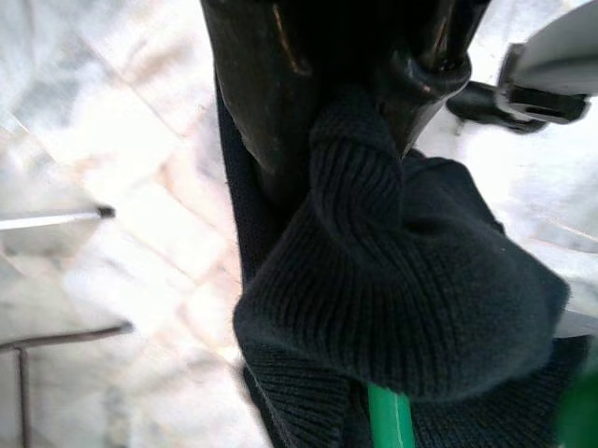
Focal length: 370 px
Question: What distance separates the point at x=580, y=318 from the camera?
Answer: 12.6 centimetres

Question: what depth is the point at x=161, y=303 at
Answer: 90.5 centimetres

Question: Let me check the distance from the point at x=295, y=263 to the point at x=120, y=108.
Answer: 88.5 centimetres

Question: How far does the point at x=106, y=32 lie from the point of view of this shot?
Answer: 77.6 centimetres

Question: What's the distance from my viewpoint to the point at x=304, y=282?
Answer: 6.1 centimetres

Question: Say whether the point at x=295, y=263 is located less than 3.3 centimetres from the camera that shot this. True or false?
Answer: False

